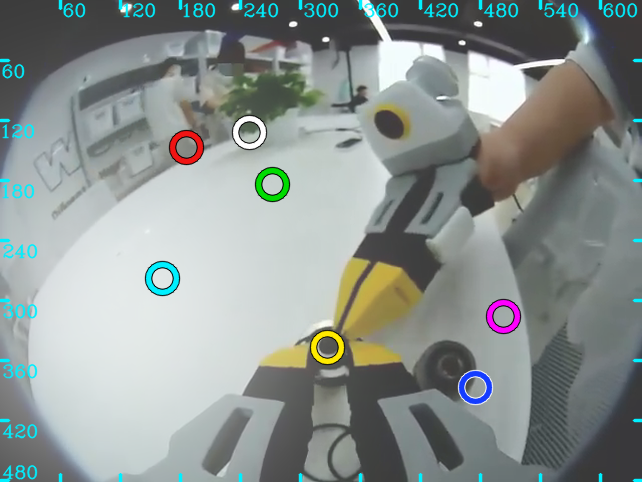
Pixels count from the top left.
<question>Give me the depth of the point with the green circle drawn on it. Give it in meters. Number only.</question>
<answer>0.386</answer>
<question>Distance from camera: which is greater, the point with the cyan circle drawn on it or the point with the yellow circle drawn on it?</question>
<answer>point with the cyan circle drawn on it</answer>
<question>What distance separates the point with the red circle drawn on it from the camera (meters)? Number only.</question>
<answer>1.792</answer>
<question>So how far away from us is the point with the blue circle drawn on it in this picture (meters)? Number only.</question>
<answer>0.096</answer>
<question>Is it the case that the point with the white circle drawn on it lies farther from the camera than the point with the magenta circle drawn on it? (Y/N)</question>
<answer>Y</answer>
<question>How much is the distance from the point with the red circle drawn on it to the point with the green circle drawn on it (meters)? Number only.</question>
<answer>2.236</answer>
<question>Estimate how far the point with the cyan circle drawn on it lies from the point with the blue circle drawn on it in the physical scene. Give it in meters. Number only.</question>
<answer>0.331</answer>
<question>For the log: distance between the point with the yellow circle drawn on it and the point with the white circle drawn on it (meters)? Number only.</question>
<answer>0.751</answer>
